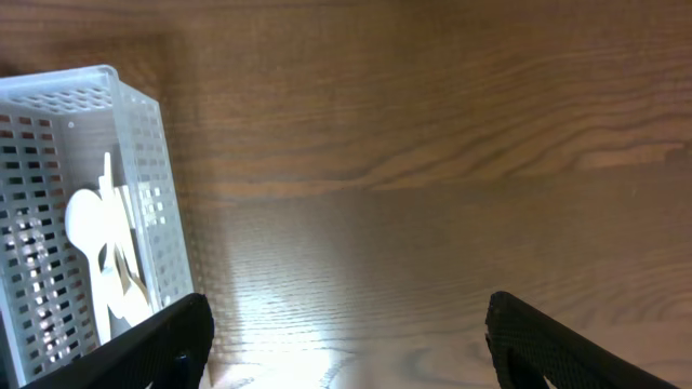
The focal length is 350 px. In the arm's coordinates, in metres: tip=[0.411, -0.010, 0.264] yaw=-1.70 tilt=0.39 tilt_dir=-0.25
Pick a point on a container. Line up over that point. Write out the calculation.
Container: pixel (76, 115)
Going straight down, the gripper lands at: (331, 214)
Error right in the picture: about -0.257 m
Error up in the picture: about 0.101 m
Picture right, in the arm's axes = (cos(yaw), sin(yaw)) = (cos(-1.70), sin(-1.70)) = (-0.129, -0.992)
Picture up, in the arm's axes = (-sin(yaw), cos(yaw)) = (0.992, -0.129)
Move = error right * picture right + error up * picture up = -0.257 * (-0.129, -0.992) + 0.101 * (0.992, -0.129) = (0.133, 0.242) m
Target = tip + move = (0.411, -0.010) + (0.133, 0.242) = (0.544, 0.232) m
Distance to move = sqrt(0.133^2 + 0.242^2) = 0.276 m
Lined up to begin with (within 0.02 m)? 0.276 >= 0.02, so no
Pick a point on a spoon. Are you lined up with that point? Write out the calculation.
Spoon: pixel (84, 214)
Going straight down, the gripper lands at: (331, 214)
Error right in the picture: about -0.247 m
Error up in the picture: about 0.001 m
Picture right, in the arm's axes = (cos(yaw), sin(yaw)) = (cos(-1.70), sin(-1.70)) = (-0.129, -0.992)
Picture up, in the arm's axes = (-sin(yaw), cos(yaw)) = (0.992, -0.129)
Move = error right * picture right + error up * picture up = -0.247 * (-0.129, -0.992) + 0.001 * (0.992, -0.129) = (0.033, 0.245) m
Target = tip + move = (0.411, -0.010) + (0.033, 0.245) = (0.444, 0.235) m
Distance to move = sqrt(0.033^2 + 0.245^2) = 0.247 m
Lined up (within 0.02 m)? 0.247 >= 0.02, so no
